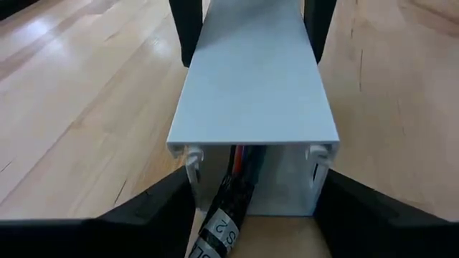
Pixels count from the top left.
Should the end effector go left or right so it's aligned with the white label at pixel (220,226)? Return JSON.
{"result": "left"}
